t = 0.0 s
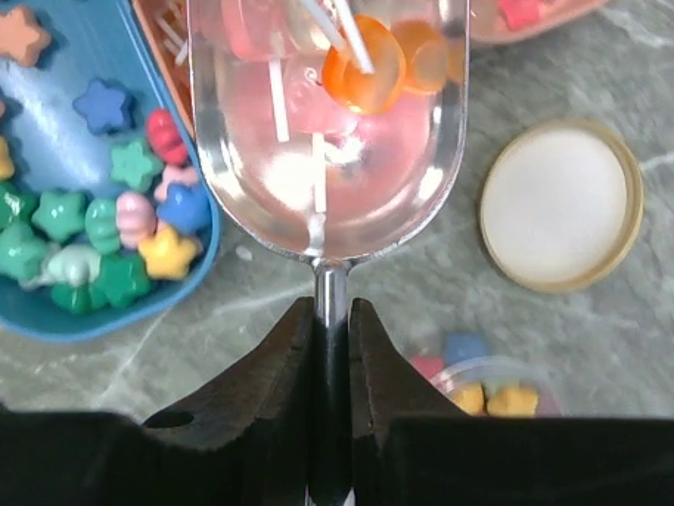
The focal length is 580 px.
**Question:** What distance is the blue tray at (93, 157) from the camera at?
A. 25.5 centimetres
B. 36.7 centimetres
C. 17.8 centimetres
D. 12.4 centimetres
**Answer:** A

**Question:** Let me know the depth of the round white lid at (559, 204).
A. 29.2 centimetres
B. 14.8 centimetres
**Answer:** A

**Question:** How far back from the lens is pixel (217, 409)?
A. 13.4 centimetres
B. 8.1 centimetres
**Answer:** B

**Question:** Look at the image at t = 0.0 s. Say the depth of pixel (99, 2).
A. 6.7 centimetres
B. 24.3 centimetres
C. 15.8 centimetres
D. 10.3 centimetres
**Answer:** B

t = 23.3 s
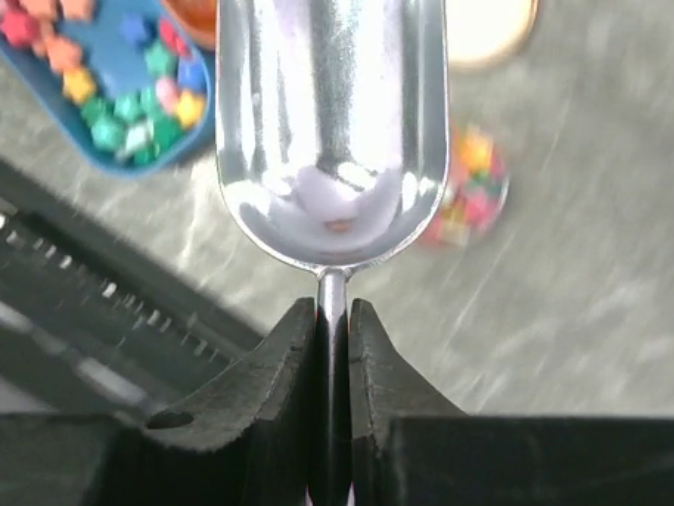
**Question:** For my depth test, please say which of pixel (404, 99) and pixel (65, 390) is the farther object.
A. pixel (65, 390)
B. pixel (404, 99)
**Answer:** A

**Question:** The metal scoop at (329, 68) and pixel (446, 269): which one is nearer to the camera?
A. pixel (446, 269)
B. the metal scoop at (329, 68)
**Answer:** B

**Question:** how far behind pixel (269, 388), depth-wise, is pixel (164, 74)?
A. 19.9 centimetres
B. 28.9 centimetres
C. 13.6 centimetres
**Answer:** B

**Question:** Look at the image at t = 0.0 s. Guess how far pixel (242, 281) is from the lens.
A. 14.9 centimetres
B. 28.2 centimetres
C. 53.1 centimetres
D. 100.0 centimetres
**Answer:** B

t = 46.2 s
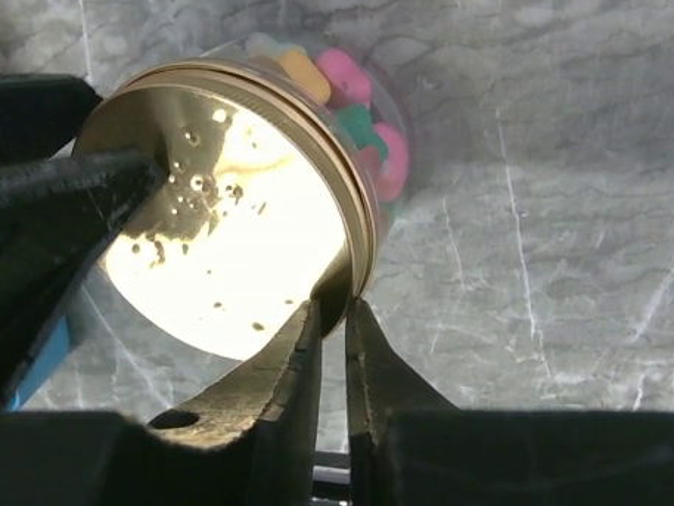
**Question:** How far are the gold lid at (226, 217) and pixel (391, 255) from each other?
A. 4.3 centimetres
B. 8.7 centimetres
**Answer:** B

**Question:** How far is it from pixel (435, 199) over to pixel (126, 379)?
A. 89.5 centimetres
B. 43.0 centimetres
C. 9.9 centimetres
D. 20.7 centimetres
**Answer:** D

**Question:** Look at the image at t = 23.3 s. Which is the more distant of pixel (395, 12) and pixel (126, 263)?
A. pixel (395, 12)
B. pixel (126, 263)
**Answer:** B

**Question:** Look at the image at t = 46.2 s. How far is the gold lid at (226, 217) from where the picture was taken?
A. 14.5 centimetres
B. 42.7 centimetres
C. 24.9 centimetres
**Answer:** A

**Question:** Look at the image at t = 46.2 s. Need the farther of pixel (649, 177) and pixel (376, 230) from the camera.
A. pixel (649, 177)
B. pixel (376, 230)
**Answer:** A

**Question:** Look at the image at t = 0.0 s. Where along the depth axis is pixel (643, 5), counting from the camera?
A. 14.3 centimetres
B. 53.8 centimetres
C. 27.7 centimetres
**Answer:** C

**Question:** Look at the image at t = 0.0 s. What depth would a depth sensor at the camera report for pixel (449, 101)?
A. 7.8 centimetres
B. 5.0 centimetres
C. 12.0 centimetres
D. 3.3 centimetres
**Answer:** C

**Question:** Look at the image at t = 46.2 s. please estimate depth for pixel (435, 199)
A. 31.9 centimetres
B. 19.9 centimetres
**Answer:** B

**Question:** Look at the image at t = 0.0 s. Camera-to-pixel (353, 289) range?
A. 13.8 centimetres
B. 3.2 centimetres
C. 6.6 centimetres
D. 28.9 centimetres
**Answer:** D

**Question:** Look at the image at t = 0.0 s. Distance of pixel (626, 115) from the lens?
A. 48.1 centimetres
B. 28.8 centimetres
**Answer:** B

